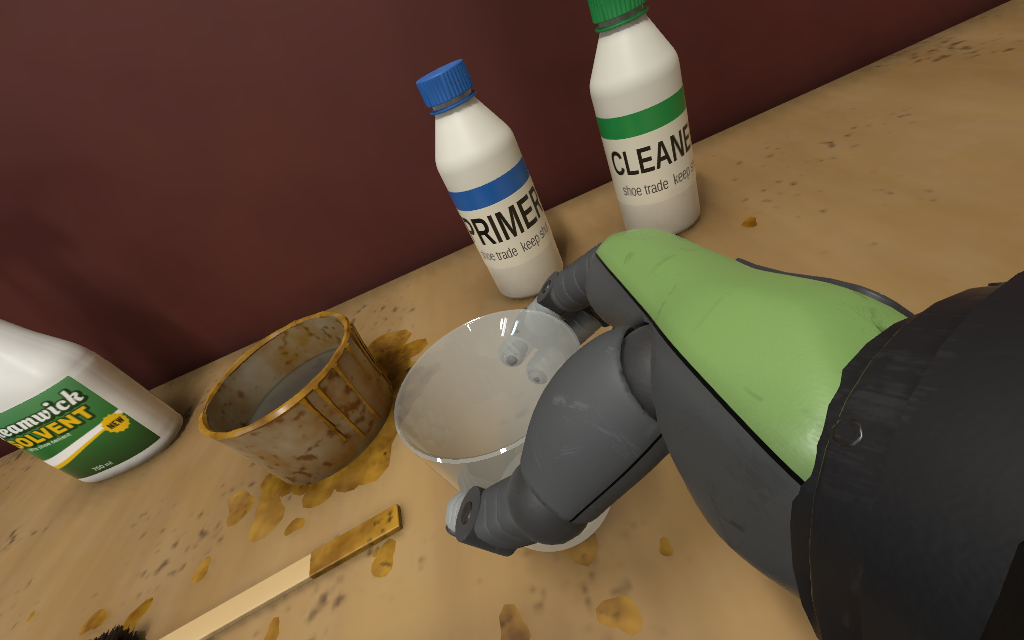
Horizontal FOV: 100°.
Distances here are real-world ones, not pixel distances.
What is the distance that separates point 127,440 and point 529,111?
1.541ft

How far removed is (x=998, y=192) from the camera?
250 millimetres

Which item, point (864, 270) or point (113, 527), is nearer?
point (864, 270)

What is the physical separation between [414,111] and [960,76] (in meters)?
0.460

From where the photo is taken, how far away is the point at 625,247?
11.7cm

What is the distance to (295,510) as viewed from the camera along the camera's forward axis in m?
0.277

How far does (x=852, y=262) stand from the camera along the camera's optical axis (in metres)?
0.253

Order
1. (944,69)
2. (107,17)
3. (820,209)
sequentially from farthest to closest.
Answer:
(944,69), (107,17), (820,209)

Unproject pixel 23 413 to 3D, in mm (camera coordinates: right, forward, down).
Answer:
(-388, 341, 74)

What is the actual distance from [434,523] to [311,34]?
0.385 metres

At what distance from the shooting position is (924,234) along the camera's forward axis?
0.248m

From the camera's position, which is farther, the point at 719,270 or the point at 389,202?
the point at 389,202

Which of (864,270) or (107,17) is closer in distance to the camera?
(864,270)

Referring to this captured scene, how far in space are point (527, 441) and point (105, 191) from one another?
49.9 centimetres

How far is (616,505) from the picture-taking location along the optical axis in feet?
0.657

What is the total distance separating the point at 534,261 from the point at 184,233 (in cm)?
35.7

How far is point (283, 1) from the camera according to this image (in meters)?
0.339

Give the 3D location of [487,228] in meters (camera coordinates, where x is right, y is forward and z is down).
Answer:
(-0.018, 0.314, -0.067)

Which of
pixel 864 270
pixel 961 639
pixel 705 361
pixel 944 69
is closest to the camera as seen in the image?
pixel 961 639

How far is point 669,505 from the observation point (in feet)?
0.627

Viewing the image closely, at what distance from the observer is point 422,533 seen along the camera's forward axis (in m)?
0.229

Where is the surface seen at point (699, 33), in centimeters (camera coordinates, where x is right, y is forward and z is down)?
(17.2, 39.5, -26.3)

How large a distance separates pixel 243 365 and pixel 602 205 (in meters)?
0.342
